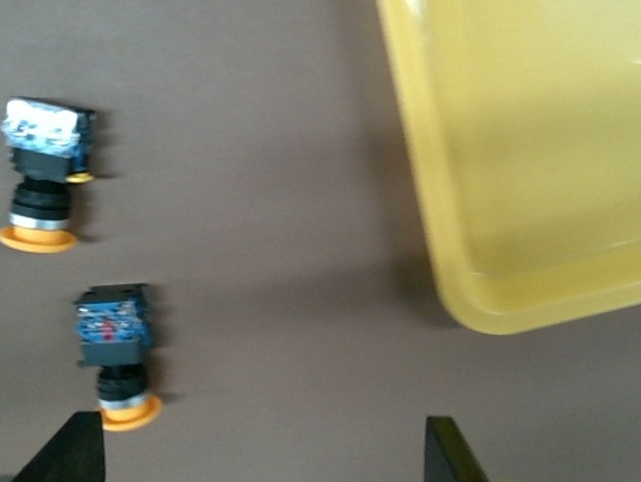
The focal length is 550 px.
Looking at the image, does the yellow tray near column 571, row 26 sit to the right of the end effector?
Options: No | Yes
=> Yes
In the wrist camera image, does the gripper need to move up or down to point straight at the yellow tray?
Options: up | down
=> up
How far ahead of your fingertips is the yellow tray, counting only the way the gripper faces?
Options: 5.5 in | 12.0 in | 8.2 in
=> 5.5 in
